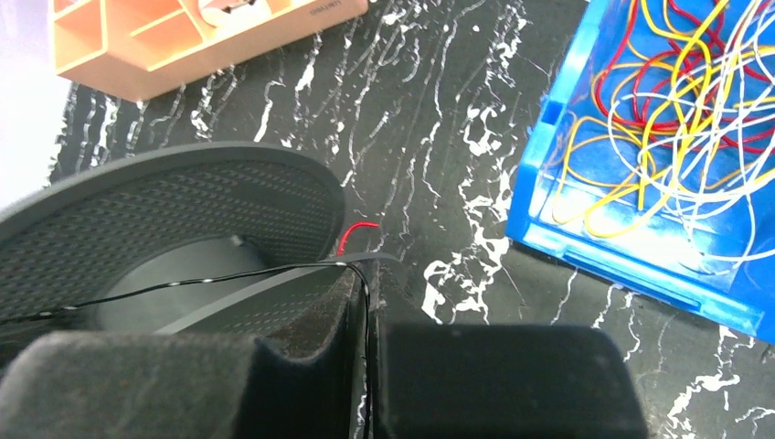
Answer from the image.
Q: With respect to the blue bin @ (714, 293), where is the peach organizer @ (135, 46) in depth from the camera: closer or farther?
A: Farther
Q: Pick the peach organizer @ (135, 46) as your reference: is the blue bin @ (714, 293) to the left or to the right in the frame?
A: Right
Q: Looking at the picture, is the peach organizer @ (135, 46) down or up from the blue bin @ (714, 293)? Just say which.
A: Up
